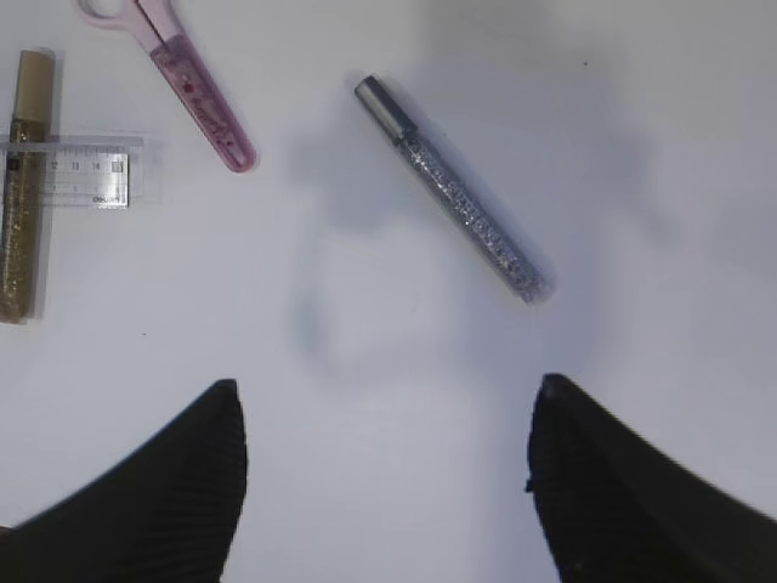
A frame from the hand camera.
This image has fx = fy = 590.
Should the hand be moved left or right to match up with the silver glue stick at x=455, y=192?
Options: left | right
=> right
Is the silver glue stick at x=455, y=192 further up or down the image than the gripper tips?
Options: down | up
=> up
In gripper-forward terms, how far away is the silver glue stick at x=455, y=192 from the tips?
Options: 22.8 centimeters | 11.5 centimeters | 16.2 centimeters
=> 16.2 centimeters
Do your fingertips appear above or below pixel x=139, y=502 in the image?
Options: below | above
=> above
